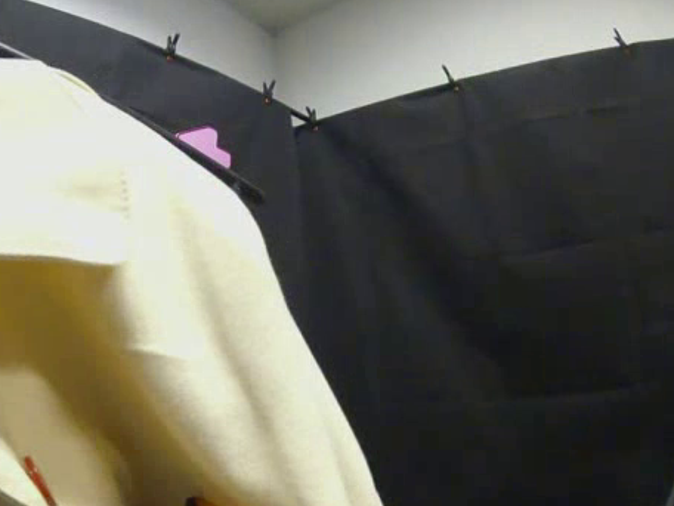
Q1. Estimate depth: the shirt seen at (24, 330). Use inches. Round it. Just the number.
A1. 4

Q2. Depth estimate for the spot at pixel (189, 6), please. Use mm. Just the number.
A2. 1898

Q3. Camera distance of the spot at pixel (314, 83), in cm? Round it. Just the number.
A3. 222

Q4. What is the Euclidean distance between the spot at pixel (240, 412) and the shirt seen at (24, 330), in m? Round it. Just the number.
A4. 0.06

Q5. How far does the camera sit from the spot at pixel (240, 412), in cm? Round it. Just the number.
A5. 11

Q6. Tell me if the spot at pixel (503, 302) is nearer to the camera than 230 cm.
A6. Yes.

